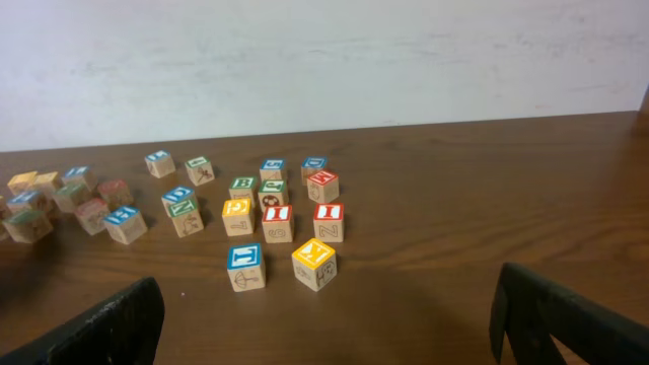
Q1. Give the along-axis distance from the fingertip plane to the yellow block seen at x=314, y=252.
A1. About 17.8 centimetres, forward only.

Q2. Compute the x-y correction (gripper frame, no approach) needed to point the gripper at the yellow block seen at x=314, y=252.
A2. Move the gripper 0.7 centimetres left and 11.6 centimetres down.

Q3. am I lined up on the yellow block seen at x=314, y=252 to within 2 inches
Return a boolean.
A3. false

